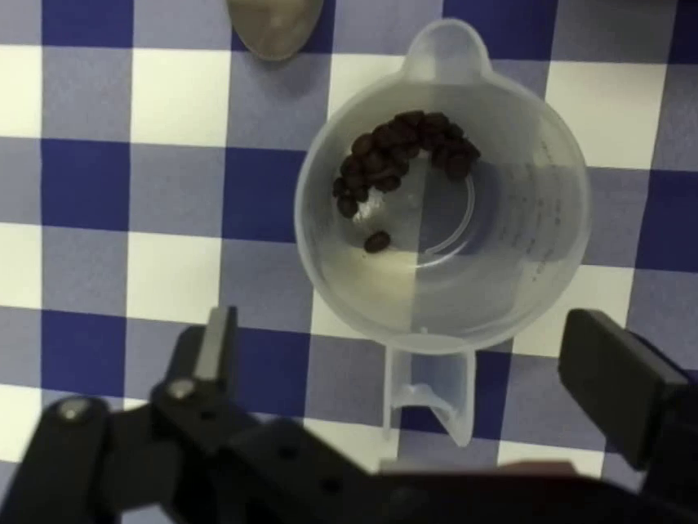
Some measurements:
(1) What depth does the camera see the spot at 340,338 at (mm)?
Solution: around 277mm
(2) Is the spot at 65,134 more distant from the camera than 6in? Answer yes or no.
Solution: yes
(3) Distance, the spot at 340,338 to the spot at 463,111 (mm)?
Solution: around 112mm
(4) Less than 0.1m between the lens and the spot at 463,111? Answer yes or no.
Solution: no
